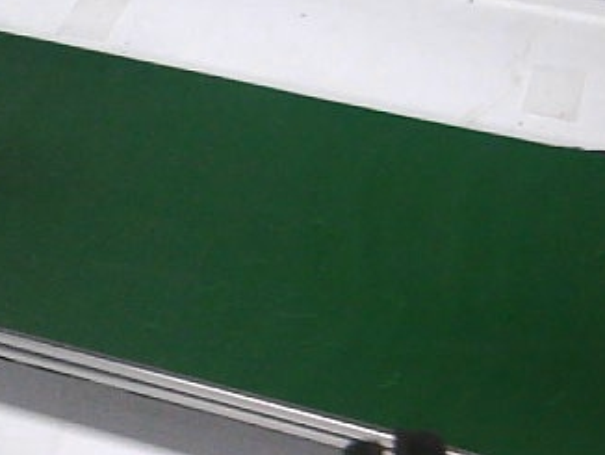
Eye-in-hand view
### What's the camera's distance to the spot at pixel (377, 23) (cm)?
The camera is 55.0 centimeters from the spot at pixel (377, 23).

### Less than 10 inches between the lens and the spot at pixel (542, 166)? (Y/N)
N

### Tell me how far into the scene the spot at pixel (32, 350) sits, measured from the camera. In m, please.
Estimated at 0.349 meters.

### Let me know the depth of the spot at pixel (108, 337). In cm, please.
34.6 centimeters or so.

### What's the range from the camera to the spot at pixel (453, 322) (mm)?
About 337 millimeters.

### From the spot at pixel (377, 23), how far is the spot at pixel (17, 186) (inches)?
approx 9.8 inches

